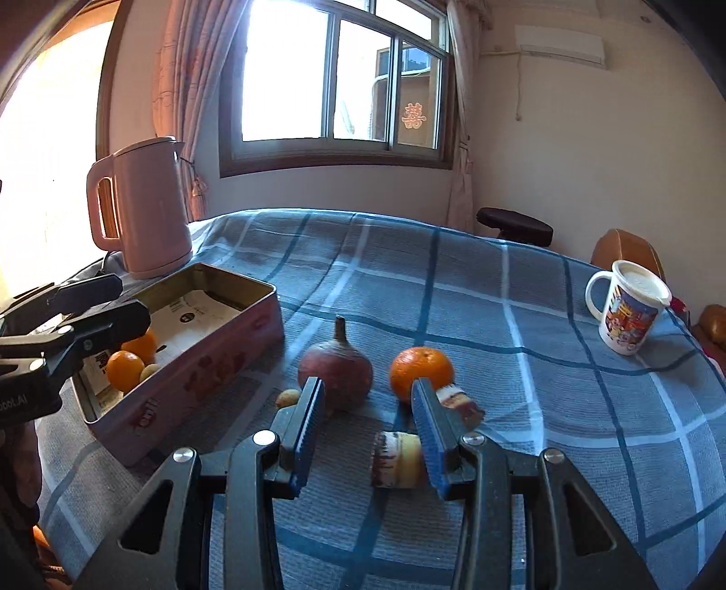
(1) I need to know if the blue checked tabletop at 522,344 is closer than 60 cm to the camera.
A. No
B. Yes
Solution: B
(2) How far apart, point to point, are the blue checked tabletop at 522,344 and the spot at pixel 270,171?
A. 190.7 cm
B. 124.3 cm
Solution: B
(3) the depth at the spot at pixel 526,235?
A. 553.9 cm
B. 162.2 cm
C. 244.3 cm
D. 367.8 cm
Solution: B
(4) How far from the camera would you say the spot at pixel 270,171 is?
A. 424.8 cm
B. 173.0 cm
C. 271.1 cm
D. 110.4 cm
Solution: D
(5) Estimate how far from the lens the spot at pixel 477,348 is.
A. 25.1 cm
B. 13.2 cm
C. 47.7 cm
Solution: A
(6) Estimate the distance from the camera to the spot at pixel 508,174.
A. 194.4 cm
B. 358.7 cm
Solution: A
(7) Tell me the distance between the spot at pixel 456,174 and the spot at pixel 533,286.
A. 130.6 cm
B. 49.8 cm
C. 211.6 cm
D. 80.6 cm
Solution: C
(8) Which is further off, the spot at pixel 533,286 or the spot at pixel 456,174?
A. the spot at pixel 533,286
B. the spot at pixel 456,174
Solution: B
